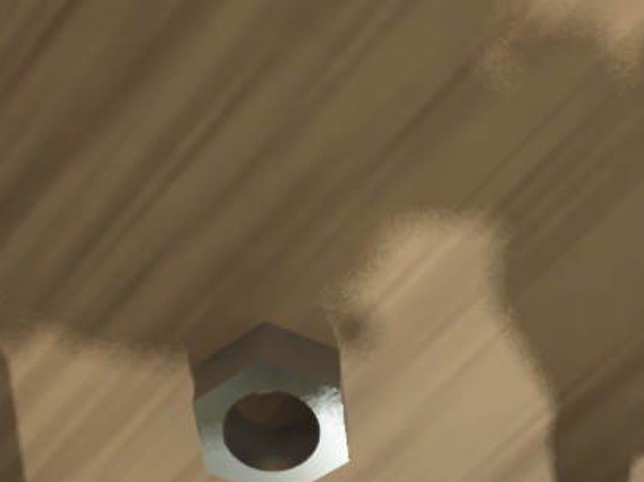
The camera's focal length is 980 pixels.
Quick one: depth of the nut at (268, 446) (mm)? Digits only. 113
What is the distance between the camera and point (257, 269) (mm)? Digits only. 108
Say the depth of point (371, 29). (Unit: mm) Digits only. 96
Tell me the distance from the camera to point (361, 392). (Unit: mm) Digits only. 114
I'd like the distance from the camera to point (611, 108). (Unit: mm) Digits only. 100
Estimate the distance between the camera and point (587, 228). (Unit: mm) Digits only. 105
Tell me how far into the scene point (211, 49) sits, measured from the camera. (Unit: mm) Digits only. 97
